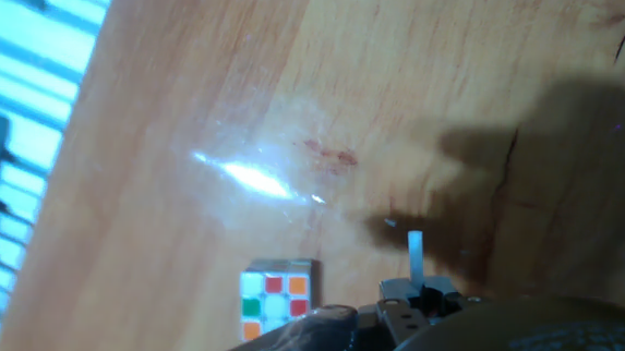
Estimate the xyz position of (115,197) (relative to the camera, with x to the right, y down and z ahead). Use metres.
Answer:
(-0.179, 0.020, 0.457)

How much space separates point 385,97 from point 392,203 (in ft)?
0.314

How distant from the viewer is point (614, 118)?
43.5cm

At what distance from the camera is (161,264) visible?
45.7 centimetres

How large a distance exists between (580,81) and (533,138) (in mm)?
65

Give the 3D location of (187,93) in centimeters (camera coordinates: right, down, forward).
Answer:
(-11.3, -7.4, 45.1)

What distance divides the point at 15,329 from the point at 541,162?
1.656 ft

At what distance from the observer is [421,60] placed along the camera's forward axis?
0.440 m

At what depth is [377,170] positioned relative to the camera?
445mm

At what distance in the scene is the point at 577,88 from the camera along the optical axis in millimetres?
435

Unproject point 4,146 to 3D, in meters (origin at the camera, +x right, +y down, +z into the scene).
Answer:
(-0.278, -0.026, 0.459)

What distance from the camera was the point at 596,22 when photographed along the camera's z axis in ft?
1.420

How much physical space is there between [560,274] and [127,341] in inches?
15.73

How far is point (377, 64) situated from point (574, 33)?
0.577ft

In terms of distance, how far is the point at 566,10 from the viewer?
0.434m

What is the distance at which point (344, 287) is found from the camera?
449 millimetres

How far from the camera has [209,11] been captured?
0.447m

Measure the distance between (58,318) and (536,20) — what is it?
0.510 m
